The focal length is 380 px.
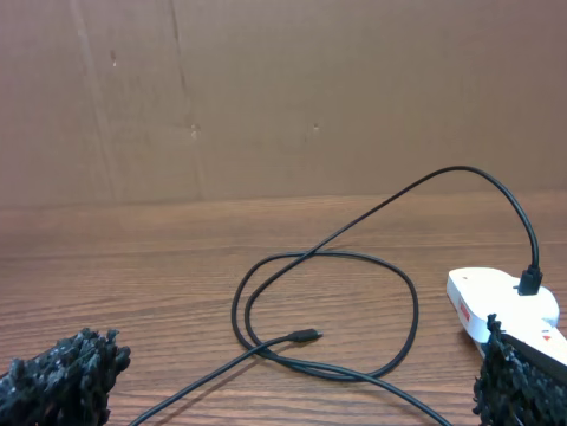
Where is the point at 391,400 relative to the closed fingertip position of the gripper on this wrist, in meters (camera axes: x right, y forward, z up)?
(0.077, 0.190, -0.107)

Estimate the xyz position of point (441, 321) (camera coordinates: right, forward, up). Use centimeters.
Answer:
(14.8, 35.3, -10.2)

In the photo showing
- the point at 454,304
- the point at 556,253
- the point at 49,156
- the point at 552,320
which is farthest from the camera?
the point at 49,156

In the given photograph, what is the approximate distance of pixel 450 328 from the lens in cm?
34.4

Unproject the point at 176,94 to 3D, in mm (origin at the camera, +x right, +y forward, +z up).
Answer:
(-160, 583, 179)

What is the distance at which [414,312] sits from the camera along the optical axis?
1.191 feet

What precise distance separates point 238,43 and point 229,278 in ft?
1.09

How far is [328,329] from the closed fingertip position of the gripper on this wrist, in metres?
0.28

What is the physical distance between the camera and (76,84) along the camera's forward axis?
0.59 m

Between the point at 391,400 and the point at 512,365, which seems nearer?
the point at 512,365

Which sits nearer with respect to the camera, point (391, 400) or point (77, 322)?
point (391, 400)

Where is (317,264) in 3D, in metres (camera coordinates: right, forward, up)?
(0.040, 0.454, -0.061)

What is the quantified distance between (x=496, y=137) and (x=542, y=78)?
0.327 feet

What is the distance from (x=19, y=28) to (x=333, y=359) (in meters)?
0.62

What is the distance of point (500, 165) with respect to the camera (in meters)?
0.59

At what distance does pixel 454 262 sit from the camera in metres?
0.44

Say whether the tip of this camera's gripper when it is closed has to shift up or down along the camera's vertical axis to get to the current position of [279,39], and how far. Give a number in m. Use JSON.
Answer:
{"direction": "up", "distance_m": 0.279}

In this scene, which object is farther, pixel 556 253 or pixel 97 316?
pixel 556 253

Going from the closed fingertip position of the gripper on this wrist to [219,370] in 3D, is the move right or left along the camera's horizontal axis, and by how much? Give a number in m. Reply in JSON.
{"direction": "left", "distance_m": 0.056}

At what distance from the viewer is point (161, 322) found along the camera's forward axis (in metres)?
0.38

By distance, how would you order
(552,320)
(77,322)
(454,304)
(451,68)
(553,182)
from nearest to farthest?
(552,320)
(454,304)
(77,322)
(451,68)
(553,182)

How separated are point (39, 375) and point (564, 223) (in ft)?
1.97

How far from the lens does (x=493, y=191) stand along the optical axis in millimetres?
598

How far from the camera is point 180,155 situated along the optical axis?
2.045 ft

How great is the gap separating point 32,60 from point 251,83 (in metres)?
0.33

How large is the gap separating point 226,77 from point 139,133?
16.5cm

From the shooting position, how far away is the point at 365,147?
0.59 meters
